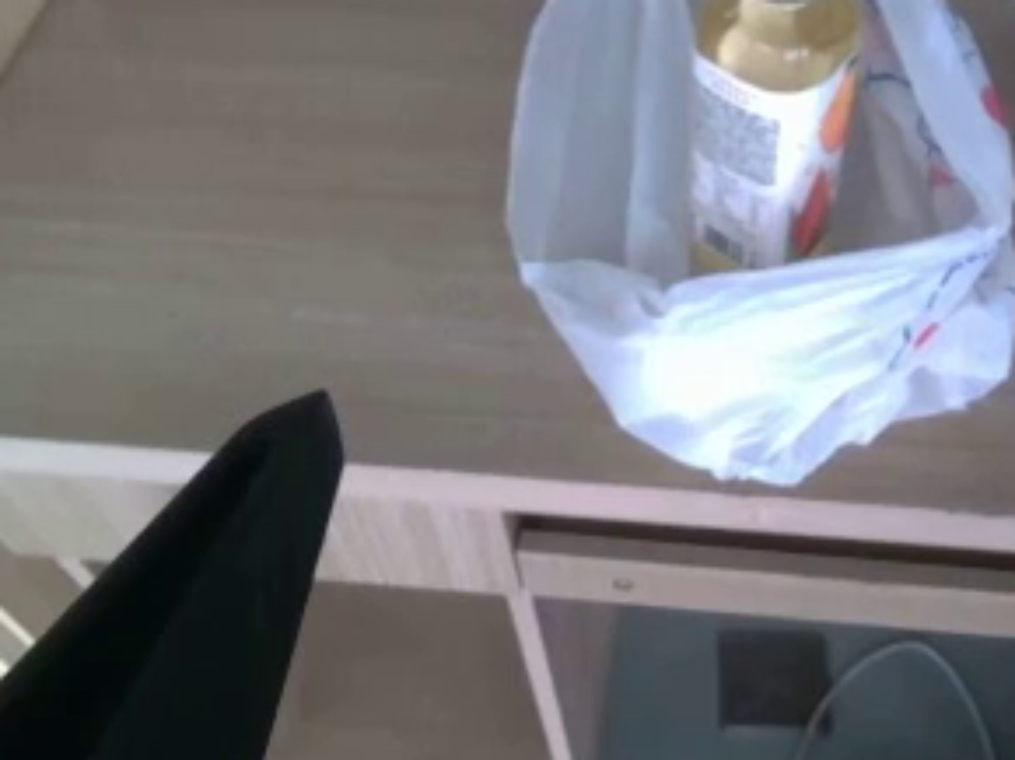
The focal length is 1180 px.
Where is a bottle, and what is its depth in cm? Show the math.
Pixel: (782, 15)
Opposite edges: (694, 80), (858, 85)
Span in the image = sqrt((858 - 694)^2 + (85 - 80)^2) = 164 px
Real span: about 6.6 cm
Distance = focal length * real span / span in the image = 1180 * 6.6 / 164 = 47.5 cm
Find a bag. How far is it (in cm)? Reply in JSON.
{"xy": [757, 369], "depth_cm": 43.8}
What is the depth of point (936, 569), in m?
0.566
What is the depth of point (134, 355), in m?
0.528
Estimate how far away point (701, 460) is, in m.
0.463
